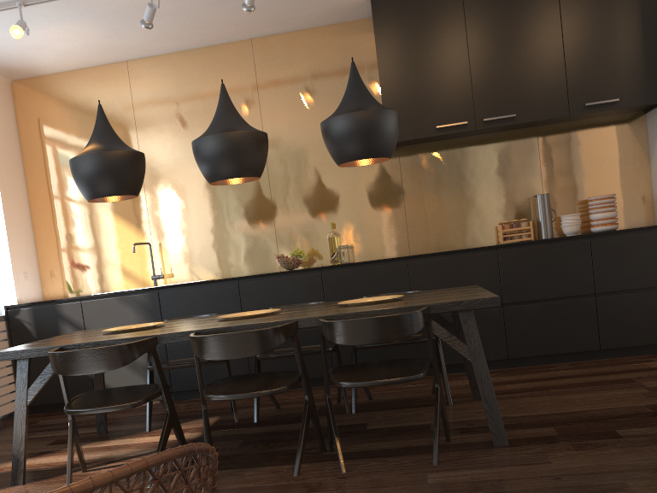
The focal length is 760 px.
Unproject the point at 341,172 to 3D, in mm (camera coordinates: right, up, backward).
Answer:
(100, 597, -6252)

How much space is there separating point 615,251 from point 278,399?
2544 mm

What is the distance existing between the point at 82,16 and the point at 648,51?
393 centimetres

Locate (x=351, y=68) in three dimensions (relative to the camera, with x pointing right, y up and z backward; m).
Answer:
(0.12, 0.91, -4.03)

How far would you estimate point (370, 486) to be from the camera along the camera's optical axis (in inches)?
118

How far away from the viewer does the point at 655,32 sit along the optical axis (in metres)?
5.56

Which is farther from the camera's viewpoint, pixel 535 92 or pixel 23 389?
pixel 535 92

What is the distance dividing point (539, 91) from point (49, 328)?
13.4 ft

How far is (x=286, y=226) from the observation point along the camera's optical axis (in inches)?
248

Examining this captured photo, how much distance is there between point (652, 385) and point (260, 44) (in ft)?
13.0

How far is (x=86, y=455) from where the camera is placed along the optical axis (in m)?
4.12

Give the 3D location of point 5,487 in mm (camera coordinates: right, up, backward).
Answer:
(-1617, -1200, -3605)

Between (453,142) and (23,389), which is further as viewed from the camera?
(453,142)

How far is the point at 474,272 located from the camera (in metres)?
5.45

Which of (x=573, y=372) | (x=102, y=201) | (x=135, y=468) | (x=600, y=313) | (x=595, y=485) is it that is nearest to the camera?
(x=135, y=468)

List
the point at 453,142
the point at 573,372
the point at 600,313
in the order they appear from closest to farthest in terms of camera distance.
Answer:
the point at 573,372
the point at 600,313
the point at 453,142

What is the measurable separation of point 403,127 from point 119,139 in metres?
2.33

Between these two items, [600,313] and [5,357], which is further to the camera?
[600,313]

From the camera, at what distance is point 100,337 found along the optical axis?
387 cm

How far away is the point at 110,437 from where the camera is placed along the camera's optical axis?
15.0ft

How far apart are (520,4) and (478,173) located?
1.24 meters

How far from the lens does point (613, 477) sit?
9.17ft

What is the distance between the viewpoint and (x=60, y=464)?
398 centimetres
